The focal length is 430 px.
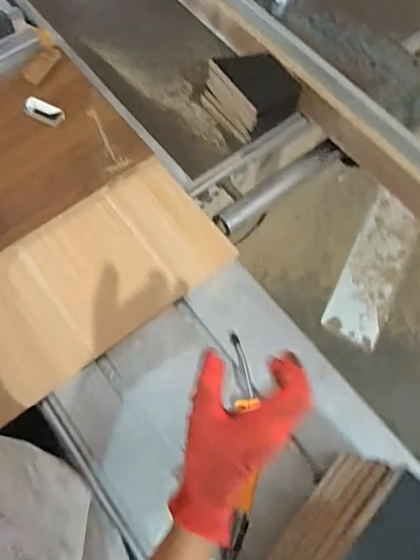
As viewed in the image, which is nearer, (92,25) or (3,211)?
(3,211)

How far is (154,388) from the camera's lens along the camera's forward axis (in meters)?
0.635

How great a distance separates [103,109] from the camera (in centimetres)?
75.1

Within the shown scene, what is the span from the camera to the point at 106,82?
80.4cm

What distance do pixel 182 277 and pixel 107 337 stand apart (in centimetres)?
15.2

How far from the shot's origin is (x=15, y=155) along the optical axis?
692mm

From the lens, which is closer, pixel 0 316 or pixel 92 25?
pixel 0 316

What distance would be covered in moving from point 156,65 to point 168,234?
0.381 m

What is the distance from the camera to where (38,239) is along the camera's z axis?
65.4 centimetres

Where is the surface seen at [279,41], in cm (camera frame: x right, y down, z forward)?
(11.0, -43.8, 79.0)

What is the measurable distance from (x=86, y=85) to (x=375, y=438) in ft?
2.437

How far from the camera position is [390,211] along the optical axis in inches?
68.13

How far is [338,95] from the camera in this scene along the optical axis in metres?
0.766

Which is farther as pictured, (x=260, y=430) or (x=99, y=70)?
(x=99, y=70)

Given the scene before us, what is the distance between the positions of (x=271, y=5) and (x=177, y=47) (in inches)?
7.50

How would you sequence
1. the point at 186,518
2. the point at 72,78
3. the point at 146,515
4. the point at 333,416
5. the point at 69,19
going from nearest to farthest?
the point at 186,518, the point at 146,515, the point at 333,416, the point at 72,78, the point at 69,19

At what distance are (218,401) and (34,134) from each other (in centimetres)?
57.2

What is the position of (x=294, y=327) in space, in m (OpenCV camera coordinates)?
(0.110, 0.065, 0.683)

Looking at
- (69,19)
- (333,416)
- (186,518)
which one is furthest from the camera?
(69,19)

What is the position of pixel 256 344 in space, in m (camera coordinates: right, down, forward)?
(0.055, 0.090, 0.670)

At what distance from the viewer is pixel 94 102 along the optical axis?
75.4 centimetres

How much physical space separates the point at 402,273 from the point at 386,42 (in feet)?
3.102

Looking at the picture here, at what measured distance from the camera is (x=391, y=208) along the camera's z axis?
5.689ft
